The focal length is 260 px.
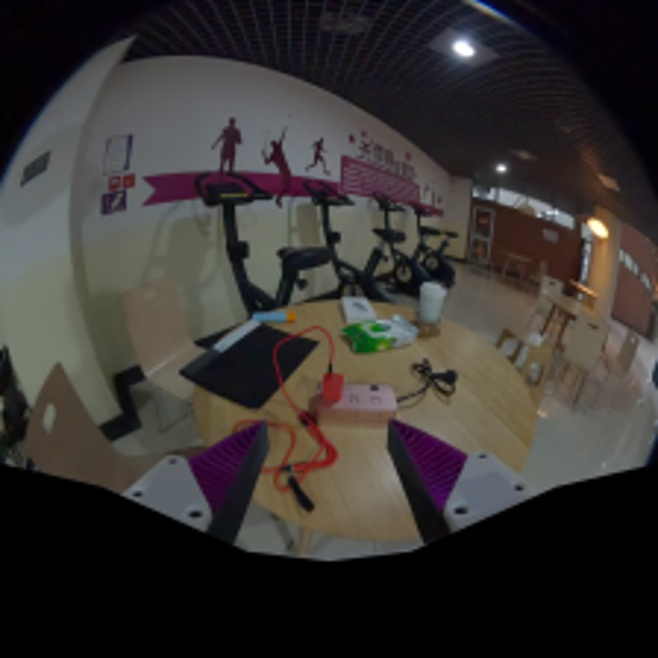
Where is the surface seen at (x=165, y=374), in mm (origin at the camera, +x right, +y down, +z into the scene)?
(-827, 235, 1095)

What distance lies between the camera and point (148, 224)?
1.36 meters

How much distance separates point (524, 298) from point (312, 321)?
5434mm

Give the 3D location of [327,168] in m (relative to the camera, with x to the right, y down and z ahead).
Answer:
(-0.020, -1.783, 2.485)

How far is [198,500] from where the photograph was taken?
2.54 inches

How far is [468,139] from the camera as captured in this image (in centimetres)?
288.1

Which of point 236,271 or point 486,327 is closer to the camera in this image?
point 236,271

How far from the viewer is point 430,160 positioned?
4473 mm

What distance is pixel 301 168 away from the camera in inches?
87.25

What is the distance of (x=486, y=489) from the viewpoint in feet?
0.21

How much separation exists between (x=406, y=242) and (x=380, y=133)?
2.16 meters

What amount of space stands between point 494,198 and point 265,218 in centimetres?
681.8

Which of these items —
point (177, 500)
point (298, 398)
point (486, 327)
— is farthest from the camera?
point (486, 327)

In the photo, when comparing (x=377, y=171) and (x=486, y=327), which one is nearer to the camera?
(x=486, y=327)

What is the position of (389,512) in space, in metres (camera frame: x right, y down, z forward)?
(0.089, 0.273, 0.299)

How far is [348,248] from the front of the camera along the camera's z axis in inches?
128.78

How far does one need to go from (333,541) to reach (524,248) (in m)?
7.81

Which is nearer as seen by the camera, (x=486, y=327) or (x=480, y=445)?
(x=480, y=445)

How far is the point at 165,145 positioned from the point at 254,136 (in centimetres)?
81.2

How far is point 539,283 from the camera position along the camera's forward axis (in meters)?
5.28

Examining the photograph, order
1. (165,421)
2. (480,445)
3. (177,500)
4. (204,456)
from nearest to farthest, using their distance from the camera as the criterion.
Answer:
1. (177,500)
2. (204,456)
3. (480,445)
4. (165,421)

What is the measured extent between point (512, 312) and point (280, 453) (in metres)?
4.29

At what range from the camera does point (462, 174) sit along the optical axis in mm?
5356
